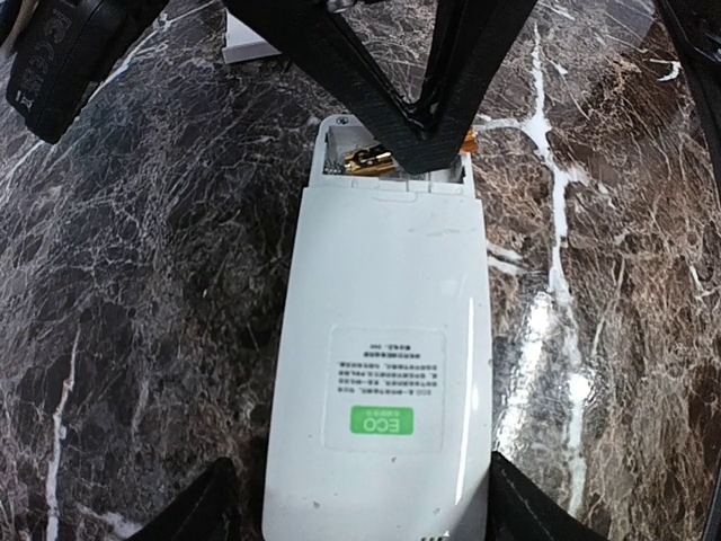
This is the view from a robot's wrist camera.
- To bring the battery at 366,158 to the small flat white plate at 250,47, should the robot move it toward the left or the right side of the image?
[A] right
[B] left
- B
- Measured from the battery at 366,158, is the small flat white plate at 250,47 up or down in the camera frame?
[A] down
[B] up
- B
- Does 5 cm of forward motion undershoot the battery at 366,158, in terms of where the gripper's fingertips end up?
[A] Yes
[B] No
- A
